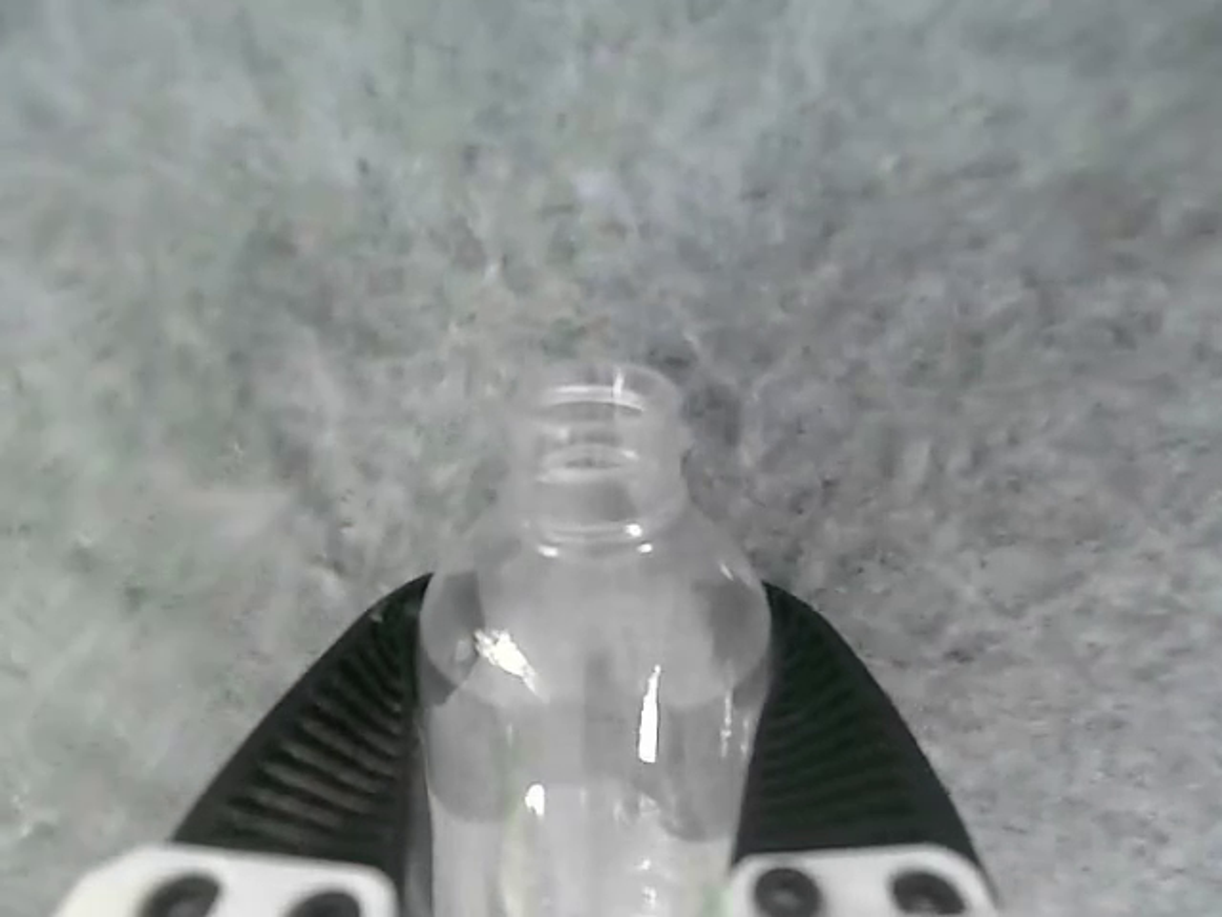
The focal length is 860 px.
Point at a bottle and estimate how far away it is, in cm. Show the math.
Position in the image: (596, 602)
Edge pixels: (420, 636), (767, 648)
Span in pixels = √((767 - 420)² + (648 - 636)²) = 347 px
Physical span ≈ 4.6 cm
Distance = focal length · physical span / span in pixels = 860 · 4.6 / 347 = 11.4 cm
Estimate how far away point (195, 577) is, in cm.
13.4
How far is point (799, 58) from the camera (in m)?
0.094
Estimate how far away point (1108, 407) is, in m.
0.109
